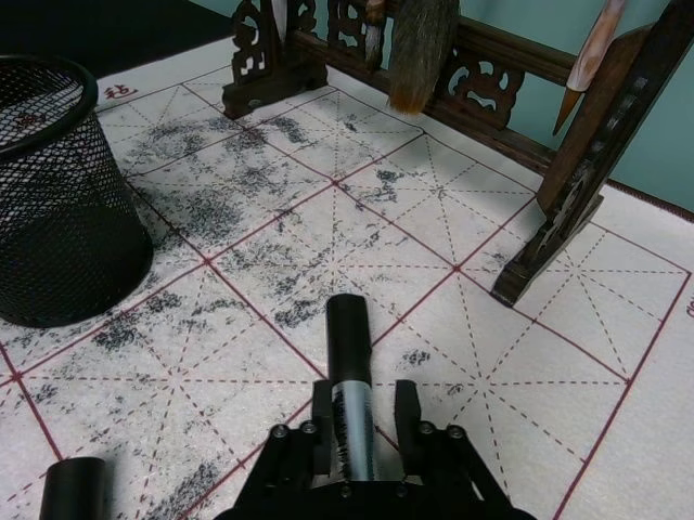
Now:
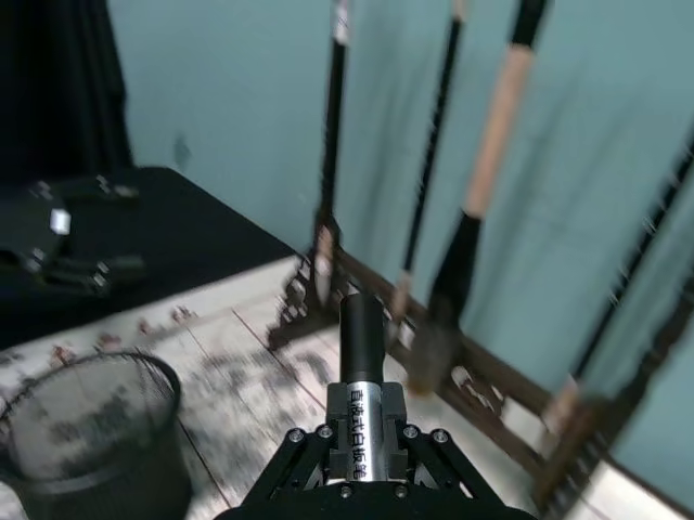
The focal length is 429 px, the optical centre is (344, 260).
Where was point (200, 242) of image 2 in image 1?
[133, 25]
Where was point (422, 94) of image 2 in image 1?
out of view
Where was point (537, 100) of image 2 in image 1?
out of view
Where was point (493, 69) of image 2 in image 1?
out of view
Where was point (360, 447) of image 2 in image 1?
moved
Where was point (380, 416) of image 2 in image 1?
on the gripper
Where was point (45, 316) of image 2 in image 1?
out of view
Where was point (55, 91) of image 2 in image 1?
out of view
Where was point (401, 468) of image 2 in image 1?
on the gripper
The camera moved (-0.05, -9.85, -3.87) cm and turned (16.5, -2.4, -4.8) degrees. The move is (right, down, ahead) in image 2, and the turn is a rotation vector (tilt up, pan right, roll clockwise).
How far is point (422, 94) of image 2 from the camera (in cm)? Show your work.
Match in image 1: out of view, so can't triangulate
Estimated depth ≈ 37.4 cm
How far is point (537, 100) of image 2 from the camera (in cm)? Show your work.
Match in image 1: out of view, so can't triangulate
Estimated depth ≈ 30.9 cm
